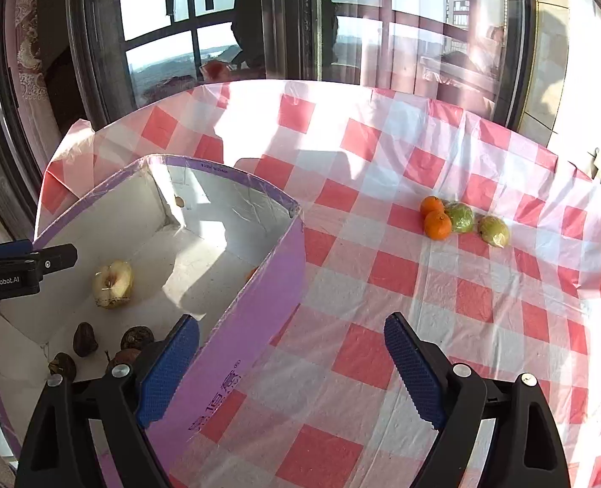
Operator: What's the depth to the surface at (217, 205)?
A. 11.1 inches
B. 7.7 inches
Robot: A
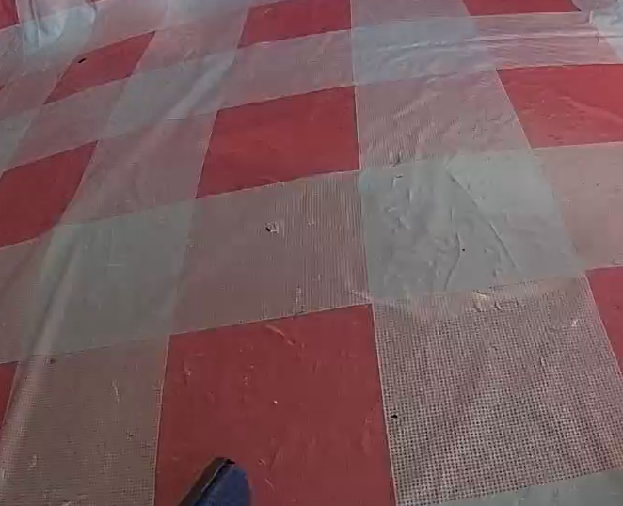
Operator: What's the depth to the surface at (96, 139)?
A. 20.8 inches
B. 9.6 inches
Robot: B
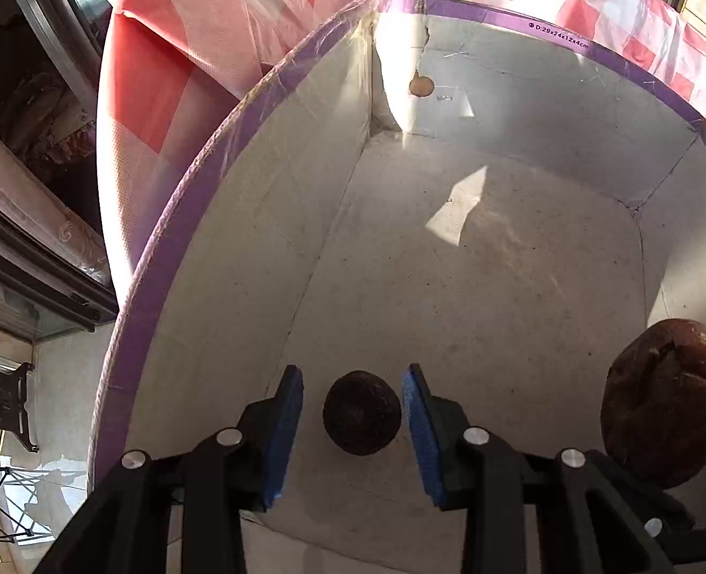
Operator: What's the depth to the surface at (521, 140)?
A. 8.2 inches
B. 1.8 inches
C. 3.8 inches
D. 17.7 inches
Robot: A
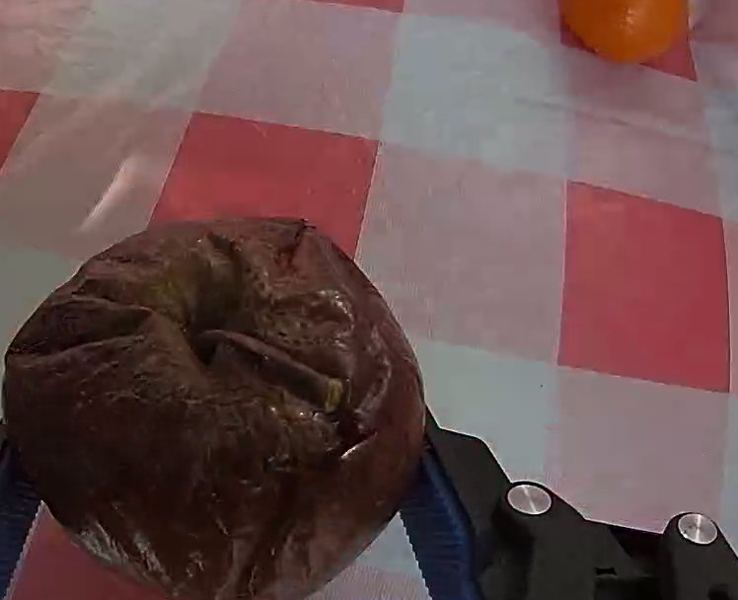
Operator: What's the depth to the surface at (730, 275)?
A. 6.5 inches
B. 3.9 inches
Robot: A
